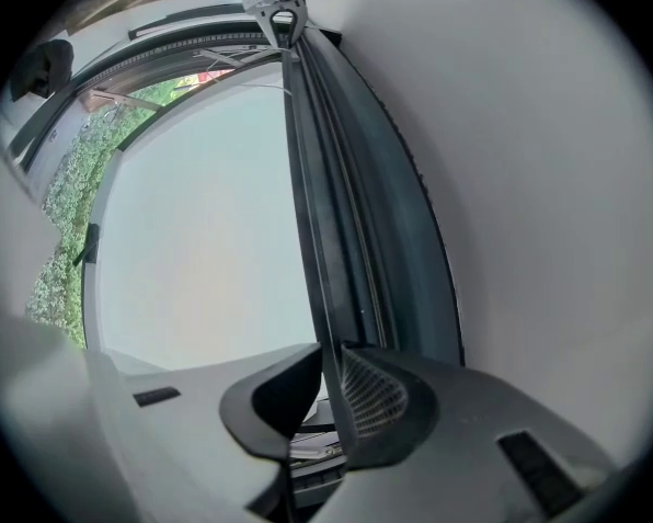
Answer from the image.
Can you tell me whether point [229, 236] or point [474, 328] is closer to the camera?
A: point [229, 236]
B: point [474, 328]
B
Which is nearest the camera out of point [464, 239] and point [266, 337]?
A: point [464, 239]
B: point [266, 337]
A
Distance of point [468, 213] from the lens?
A: 25.4 cm
B: 14.4 cm
C: 8.2 cm
B
